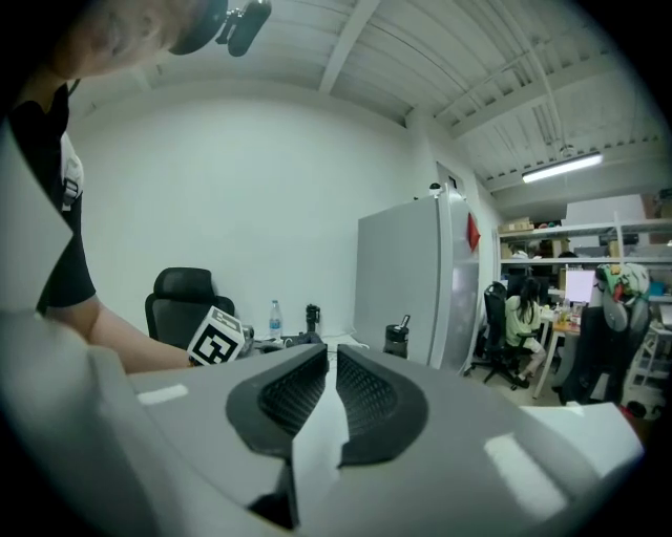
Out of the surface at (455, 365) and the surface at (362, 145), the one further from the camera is the surface at (362, 145).
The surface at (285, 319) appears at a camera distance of 0.91 metres.
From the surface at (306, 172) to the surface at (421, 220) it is 0.78 metres.
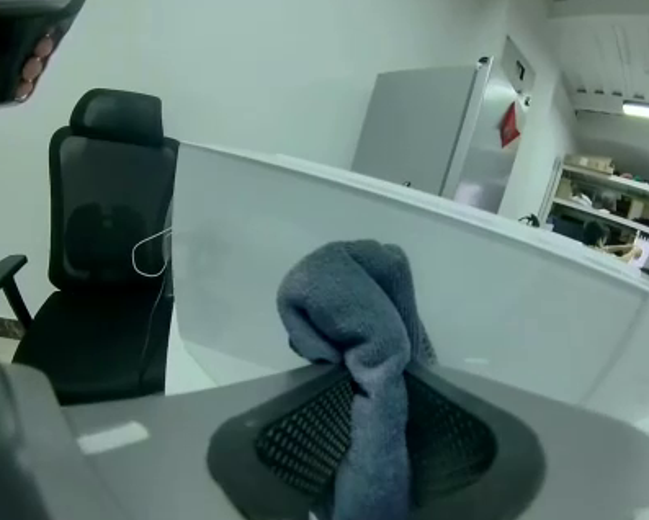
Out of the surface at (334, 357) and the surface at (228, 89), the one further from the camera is the surface at (228, 89).
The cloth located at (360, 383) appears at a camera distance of 0.09 metres.
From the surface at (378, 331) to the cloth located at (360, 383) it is 0.02 metres.
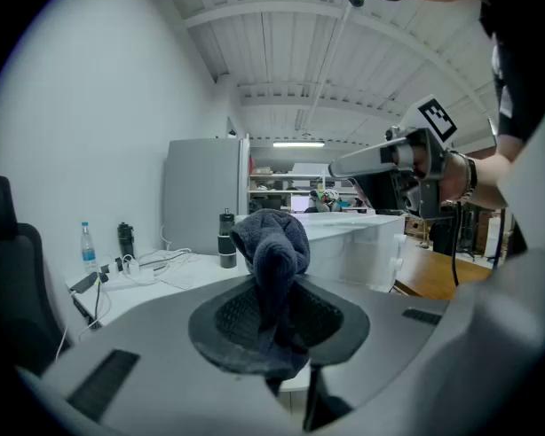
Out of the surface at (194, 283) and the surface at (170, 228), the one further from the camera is the surface at (170, 228).
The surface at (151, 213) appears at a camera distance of 0.72 metres.
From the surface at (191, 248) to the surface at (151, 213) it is 0.37 metres.
